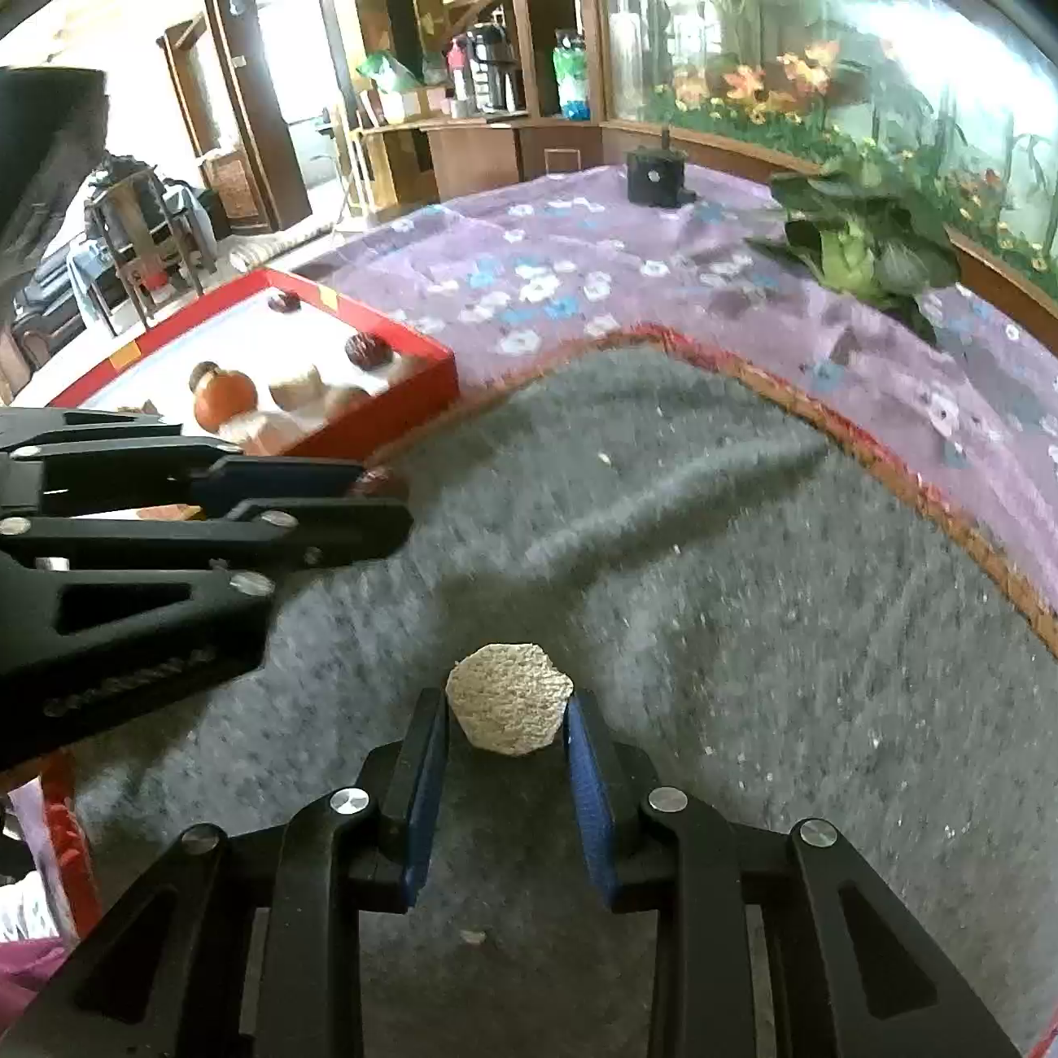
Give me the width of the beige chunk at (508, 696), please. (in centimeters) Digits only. 2.9
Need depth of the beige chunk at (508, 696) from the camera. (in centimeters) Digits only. 12.6
